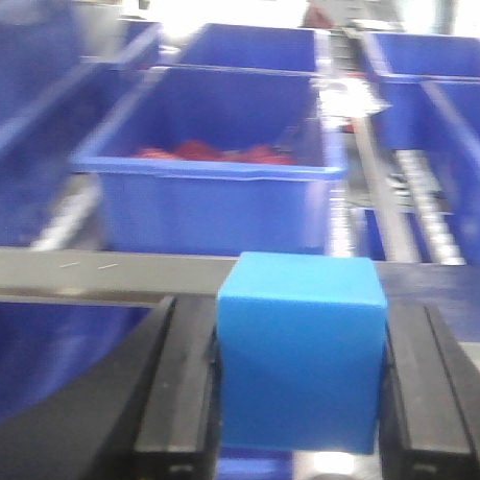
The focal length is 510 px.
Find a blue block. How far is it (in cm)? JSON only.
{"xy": [301, 324], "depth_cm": 10.3}
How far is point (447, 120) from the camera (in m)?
0.878
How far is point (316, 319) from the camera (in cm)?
10.2
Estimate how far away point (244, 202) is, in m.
0.703
